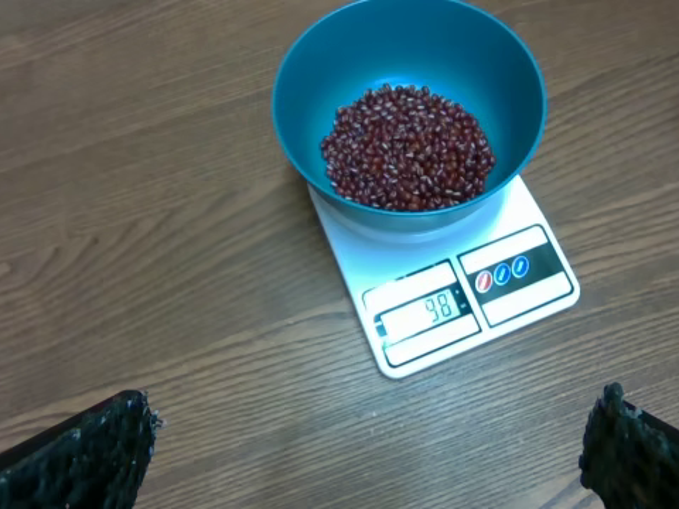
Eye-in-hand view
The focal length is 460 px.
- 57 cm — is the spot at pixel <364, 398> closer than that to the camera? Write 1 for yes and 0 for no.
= 1
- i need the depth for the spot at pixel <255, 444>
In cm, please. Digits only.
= 31.0
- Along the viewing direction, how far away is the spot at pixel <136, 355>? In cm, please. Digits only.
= 34.2
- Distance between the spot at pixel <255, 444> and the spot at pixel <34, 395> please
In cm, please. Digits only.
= 16.3
